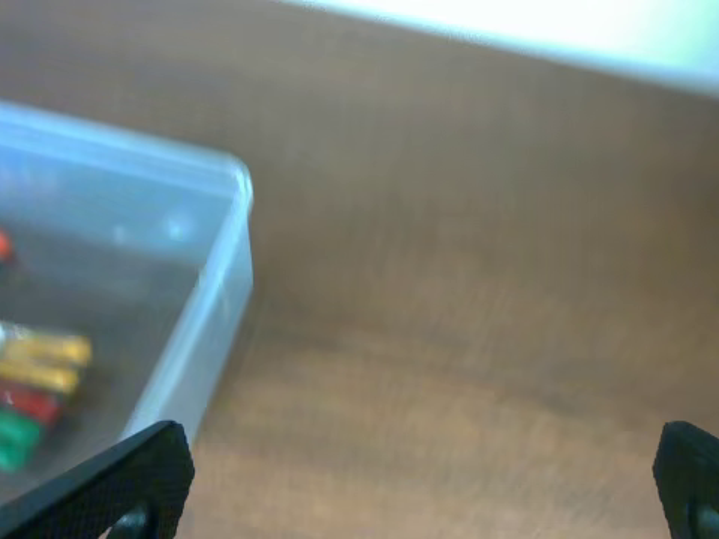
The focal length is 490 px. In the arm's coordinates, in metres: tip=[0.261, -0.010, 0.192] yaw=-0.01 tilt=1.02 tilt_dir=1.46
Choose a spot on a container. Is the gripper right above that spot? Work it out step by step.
Container: pixel (117, 204)
Where the gripper would land: (356, 537)
Error right in the image ≈ -0.167 m
Error up in the image ≈ 0.177 m
Image right, in the arm's axes = (cos(yaw), sin(yaw)) = (cos(-0.01), sin(-0.01)) = (1.000, -0.010)
Image up, in the arm's axes = (-sin(yaw), cos(yaw)) = (0.010, 1.000)
Move = error right × image right + error up × image up = -0.167 × (1.000, -0.010) + 0.177 × (0.010, 1.000) = (-0.165, 0.179) m
Goal = tip + move = (0.261, -0.010) + (-0.165, 0.179) = (0.096, 0.169) m
Length of the move = √((-0.165)² + 0.179²) = 0.243 m
Lined up (within 0.02 m)? 0.243 ≥ 0.02, so no
